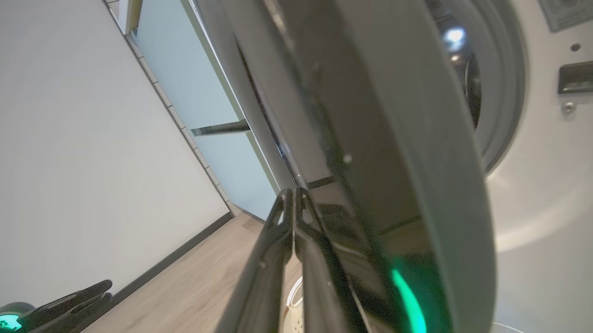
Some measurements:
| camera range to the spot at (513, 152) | 19.0 cm. |
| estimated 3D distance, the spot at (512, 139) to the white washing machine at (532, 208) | 7.0 cm. |
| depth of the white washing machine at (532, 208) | 19.4 cm. |
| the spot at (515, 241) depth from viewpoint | 21.6 cm. |
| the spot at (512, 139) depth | 18.5 cm. |
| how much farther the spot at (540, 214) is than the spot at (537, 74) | 3.6 cm. |
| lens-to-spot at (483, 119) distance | 19.4 cm. |
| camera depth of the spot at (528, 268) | 22.1 cm. |
